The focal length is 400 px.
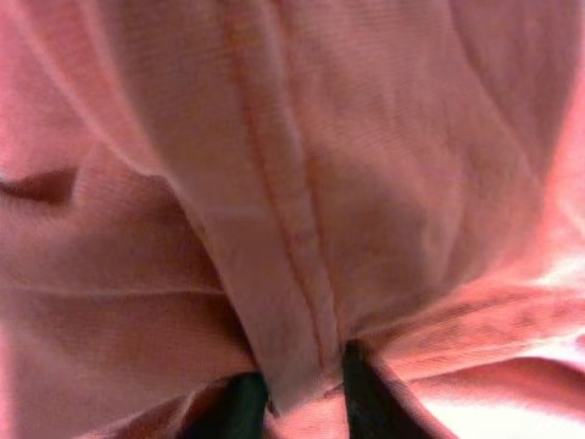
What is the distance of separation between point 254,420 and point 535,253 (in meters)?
0.094

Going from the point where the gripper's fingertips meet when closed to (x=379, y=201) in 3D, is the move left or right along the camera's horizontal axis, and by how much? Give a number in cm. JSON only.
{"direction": "right", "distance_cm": 1.7}

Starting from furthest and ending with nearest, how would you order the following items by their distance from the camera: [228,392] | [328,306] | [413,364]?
[413,364]
[328,306]
[228,392]

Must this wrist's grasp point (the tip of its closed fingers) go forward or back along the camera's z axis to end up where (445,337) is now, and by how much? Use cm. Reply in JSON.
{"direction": "forward", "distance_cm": 2.0}

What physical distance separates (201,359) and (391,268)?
47mm

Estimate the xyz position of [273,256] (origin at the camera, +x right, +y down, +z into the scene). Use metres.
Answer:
(-0.004, 0.007, 0.078)

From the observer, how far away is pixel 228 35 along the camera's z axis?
6.5 cm

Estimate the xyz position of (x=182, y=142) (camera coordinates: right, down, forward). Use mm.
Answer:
(-19, -13, 68)

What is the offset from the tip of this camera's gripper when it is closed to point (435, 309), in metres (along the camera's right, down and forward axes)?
(0.037, -0.009, 0.012)

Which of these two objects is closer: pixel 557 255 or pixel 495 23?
pixel 495 23

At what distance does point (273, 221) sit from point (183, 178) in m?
0.019

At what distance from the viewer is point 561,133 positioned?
0.107 m

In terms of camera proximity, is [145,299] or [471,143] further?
[471,143]

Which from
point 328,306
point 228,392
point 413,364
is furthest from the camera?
point 413,364

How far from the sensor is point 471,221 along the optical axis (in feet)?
0.334

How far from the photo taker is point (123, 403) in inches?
2.82

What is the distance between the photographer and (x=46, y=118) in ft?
0.221

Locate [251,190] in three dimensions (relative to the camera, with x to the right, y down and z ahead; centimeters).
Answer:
(-0.8, -0.5, 7.4)

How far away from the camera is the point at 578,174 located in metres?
0.115

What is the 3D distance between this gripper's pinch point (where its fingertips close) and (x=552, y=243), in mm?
85

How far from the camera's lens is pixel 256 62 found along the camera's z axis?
6.8cm

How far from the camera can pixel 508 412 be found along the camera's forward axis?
14.3 centimetres

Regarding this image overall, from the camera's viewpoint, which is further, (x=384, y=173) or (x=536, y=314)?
(x=536, y=314)

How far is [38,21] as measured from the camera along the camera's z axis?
6.2cm

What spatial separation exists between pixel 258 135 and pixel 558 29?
8.3 centimetres

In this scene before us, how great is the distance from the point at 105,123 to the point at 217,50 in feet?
0.072

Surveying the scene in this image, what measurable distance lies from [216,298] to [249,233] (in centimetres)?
1.5
